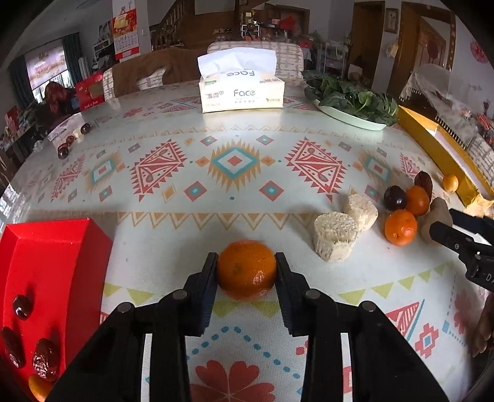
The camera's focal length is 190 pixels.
<question>Is the orange mandarin too wide to fit between gripper fingers that open to 3 in? Return JSON.</question>
<answer>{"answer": false}</answer>
<question>To get to the orange mandarin, which way along the depth axis does the tissue box at (241, 90) move, closer to the camera or farther from it? Return JSON.</question>
<answer>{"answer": "closer"}</answer>
<question>The orange mandarin won't move. To reach it, does the tissue box at (241, 90) go up or down in the image? Return JSON.</question>
<answer>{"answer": "down"}</answer>
